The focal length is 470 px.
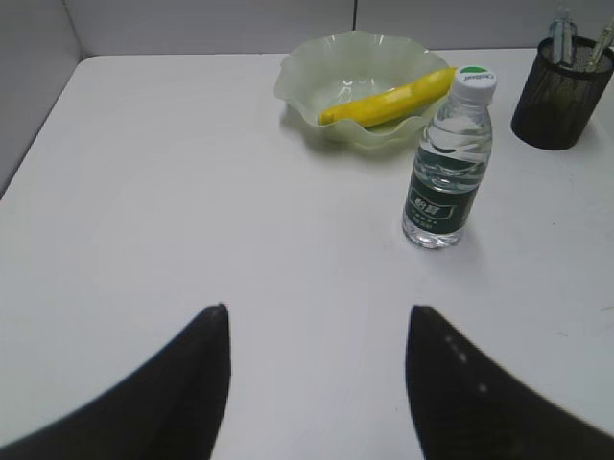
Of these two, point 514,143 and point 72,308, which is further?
point 514,143

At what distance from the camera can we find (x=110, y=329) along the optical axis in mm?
390

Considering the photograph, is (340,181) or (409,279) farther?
(340,181)

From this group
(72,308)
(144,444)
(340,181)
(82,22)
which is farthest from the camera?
(82,22)

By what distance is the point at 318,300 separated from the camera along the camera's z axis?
0.409 meters

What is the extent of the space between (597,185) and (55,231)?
557 millimetres

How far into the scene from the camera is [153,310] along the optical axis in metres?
0.402

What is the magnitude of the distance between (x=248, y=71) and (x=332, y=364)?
44.6 cm

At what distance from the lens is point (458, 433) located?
8.4cm

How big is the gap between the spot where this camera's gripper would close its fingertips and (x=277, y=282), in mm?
304

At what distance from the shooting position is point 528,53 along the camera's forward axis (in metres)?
0.696

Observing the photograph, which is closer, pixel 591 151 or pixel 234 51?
pixel 591 151

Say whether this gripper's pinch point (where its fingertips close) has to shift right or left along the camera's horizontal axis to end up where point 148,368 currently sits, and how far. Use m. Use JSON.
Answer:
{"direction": "left", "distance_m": 0.031}

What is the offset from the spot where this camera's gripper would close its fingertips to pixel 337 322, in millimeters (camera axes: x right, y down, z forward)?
(23, 61, 274)

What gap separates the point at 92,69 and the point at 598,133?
0.664 meters

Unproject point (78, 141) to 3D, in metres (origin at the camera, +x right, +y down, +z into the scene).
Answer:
(-0.269, -0.083, 0.559)

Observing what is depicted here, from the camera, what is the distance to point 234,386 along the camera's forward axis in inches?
14.07

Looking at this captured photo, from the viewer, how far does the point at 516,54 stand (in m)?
0.694

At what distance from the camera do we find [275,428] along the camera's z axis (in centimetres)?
33.7

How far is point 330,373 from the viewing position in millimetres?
365

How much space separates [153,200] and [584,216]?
0.437 meters

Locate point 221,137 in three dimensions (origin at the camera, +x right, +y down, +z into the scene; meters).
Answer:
(-0.103, -0.089, 0.564)

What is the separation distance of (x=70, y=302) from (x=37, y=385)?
73 millimetres

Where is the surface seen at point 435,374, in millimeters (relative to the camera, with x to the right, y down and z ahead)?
(26, 33, 96)

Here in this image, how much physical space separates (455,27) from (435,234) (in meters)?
0.395

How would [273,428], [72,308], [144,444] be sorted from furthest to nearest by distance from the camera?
[72,308], [273,428], [144,444]

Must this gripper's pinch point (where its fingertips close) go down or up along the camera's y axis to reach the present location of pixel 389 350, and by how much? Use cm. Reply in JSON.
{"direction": "down", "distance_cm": 7.9}
